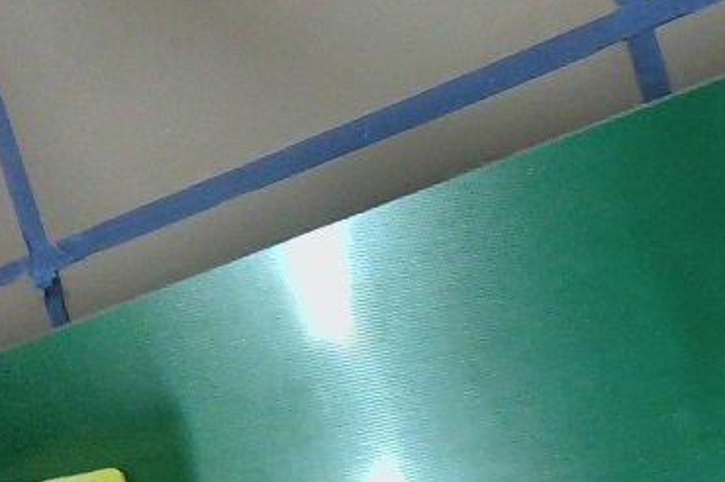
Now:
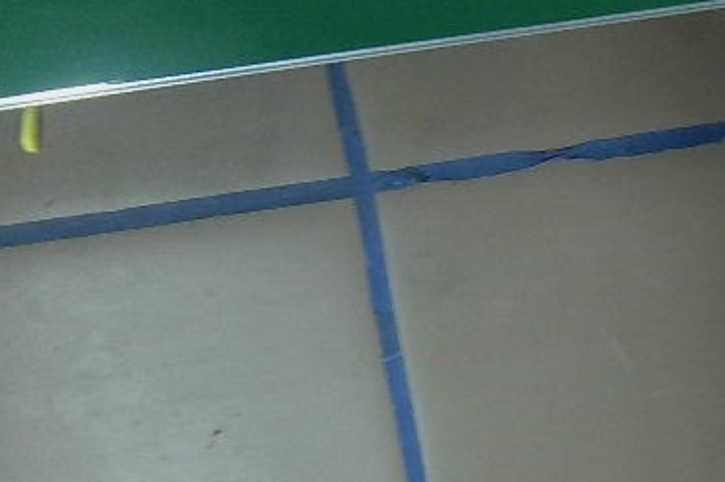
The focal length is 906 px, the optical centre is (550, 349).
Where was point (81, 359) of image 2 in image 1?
out of view
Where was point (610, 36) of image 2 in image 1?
out of view
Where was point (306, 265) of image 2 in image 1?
out of view
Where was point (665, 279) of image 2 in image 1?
out of view
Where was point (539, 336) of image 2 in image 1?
out of view
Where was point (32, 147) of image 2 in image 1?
out of view
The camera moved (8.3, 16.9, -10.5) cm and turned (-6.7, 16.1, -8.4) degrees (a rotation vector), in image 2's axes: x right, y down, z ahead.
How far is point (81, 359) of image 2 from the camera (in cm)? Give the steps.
Same point in image 1: out of view, so can't triangulate
Depth ≈ 44.4 cm
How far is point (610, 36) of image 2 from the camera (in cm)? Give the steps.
Same point in image 1: out of view, so can't triangulate
Depth ≈ 42.2 cm
